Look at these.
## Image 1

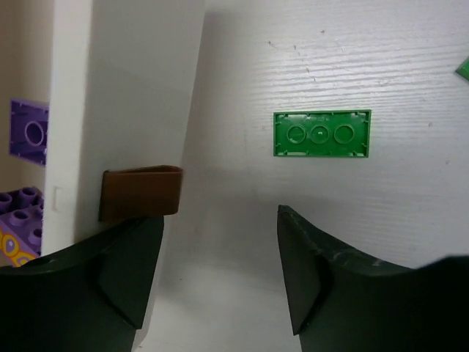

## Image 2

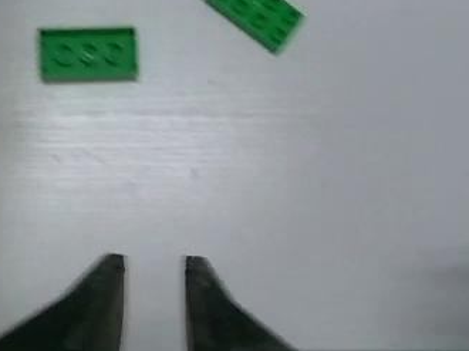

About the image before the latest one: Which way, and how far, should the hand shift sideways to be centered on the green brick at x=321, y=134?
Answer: Right by 0.069 meters.
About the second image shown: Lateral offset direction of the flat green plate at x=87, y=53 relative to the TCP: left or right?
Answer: Left.
